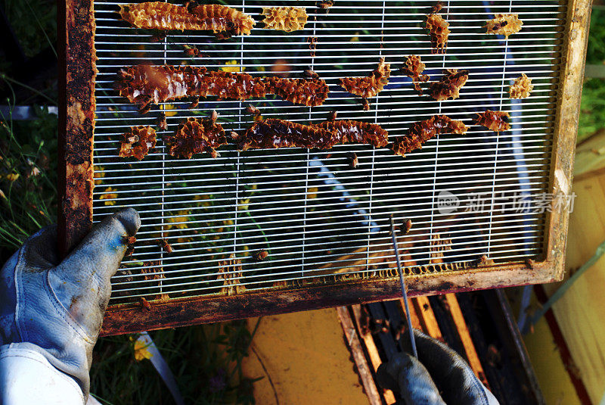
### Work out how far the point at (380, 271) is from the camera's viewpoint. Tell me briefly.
It's 533 millimetres away.

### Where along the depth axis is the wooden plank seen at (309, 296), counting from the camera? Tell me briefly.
Close to 511 millimetres.

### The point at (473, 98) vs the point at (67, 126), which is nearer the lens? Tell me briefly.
the point at (67, 126)

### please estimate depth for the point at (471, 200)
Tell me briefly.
Estimated at 533 millimetres.

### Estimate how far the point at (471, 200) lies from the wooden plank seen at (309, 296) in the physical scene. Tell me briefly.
The distance is about 171 millimetres.

